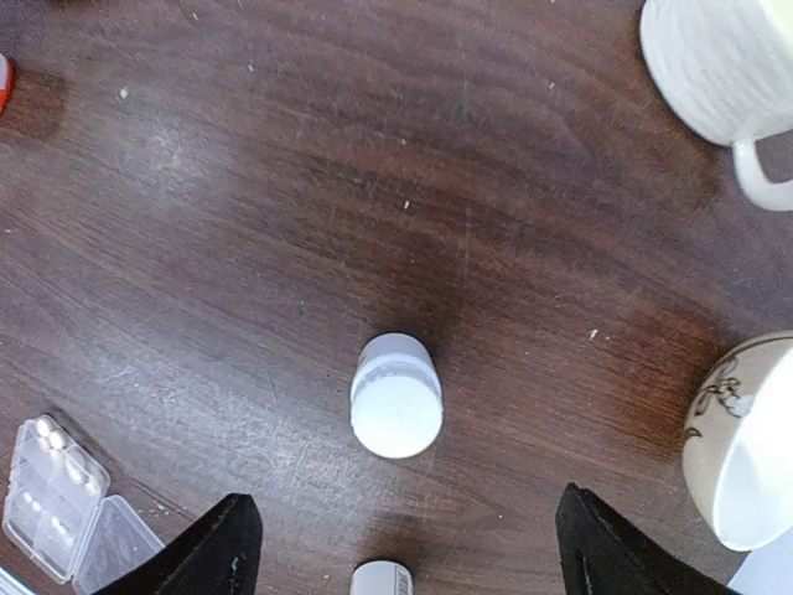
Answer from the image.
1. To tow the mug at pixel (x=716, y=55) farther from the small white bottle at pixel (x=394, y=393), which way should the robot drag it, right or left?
Right.
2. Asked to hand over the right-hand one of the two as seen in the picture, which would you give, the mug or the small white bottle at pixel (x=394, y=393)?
The mug.
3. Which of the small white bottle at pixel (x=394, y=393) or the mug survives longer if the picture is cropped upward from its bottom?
The mug.
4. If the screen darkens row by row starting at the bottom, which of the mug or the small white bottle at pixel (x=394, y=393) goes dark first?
The small white bottle.
